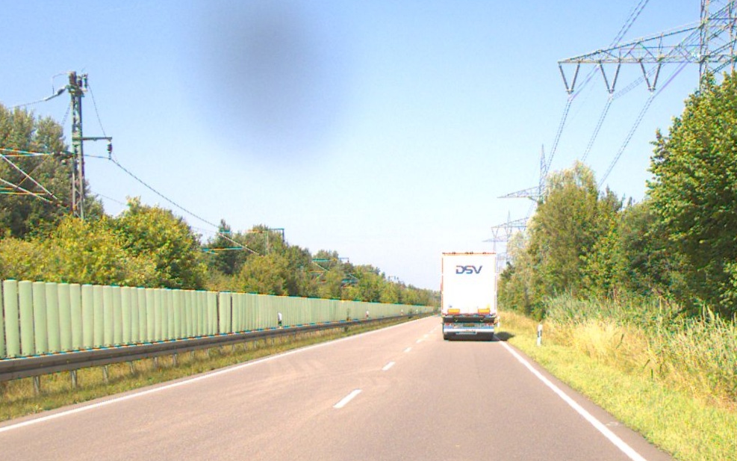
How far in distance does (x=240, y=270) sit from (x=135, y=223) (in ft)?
75.4

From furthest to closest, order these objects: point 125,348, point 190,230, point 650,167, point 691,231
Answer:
1. point 190,230
2. point 650,167
3. point 691,231
4. point 125,348

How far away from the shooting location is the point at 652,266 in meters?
46.4

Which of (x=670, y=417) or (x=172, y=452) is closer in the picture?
(x=172, y=452)

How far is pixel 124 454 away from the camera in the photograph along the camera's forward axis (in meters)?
12.9

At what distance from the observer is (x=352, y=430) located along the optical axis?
1525 centimetres

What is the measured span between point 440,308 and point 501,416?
3750 centimetres

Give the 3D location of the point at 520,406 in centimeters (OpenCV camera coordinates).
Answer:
(238, 264, 1879)

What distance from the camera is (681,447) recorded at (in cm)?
1262

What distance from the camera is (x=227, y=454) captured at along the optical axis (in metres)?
12.8

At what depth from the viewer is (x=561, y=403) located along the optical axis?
19.3m

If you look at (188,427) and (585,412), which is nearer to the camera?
(188,427)

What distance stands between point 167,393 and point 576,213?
50.2 m

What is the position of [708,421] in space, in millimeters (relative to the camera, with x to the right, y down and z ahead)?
(4293, 2300, 14861)

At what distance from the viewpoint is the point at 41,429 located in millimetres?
15867

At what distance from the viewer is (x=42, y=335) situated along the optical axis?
21.5m

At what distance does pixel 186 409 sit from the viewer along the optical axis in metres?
18.6

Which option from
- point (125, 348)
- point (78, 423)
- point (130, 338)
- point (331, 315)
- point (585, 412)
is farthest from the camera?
point (331, 315)

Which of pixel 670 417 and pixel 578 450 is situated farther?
pixel 670 417

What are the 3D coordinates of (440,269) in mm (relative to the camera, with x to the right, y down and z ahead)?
(3269, 1665, 54632)

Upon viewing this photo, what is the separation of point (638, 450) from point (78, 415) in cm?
872

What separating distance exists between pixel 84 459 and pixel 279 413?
17.7 feet

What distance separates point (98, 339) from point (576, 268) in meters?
49.6
